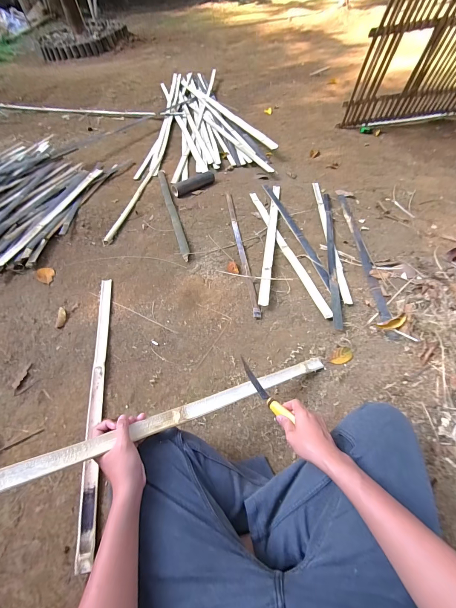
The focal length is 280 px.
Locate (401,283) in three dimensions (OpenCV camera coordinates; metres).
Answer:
(0.649, -0.077, 1.050)

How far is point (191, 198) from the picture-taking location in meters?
1.562

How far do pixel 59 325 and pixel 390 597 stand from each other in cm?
111.5

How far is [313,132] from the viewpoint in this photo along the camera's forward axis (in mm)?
2181

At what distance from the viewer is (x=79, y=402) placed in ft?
2.791

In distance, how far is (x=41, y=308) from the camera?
110.0 centimetres

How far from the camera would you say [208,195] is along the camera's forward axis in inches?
62.45

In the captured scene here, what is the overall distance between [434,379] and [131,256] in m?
1.214

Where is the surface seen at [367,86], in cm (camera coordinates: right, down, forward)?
(97.6, -152.1, 196.0)

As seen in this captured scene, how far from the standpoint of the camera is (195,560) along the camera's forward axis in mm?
441

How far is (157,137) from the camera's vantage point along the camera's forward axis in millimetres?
2260

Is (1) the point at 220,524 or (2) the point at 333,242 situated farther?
(2) the point at 333,242

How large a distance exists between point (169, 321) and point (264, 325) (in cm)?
34.3

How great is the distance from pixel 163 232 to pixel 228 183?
58.3cm

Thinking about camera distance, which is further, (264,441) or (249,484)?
(264,441)

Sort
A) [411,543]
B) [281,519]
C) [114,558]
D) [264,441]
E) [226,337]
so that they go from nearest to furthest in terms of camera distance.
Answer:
[411,543] → [114,558] → [281,519] → [264,441] → [226,337]

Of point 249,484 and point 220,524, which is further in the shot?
point 249,484

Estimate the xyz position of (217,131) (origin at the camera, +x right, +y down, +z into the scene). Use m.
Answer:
(-0.082, -1.365, 2.213)

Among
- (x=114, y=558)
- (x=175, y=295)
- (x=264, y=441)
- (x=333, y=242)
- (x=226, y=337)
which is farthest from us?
(x=333, y=242)

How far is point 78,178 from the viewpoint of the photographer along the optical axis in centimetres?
170.8

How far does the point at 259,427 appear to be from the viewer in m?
0.778

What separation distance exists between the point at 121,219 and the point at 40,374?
2.791ft

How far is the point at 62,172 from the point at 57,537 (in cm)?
184.8
